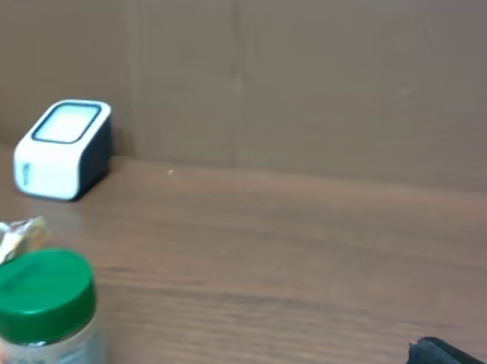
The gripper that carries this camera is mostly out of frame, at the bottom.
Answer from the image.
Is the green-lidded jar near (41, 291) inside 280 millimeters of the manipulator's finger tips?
yes
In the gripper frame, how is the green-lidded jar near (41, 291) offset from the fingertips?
left by 80 millimeters, down by 106 millimeters, forward by 162 millimeters
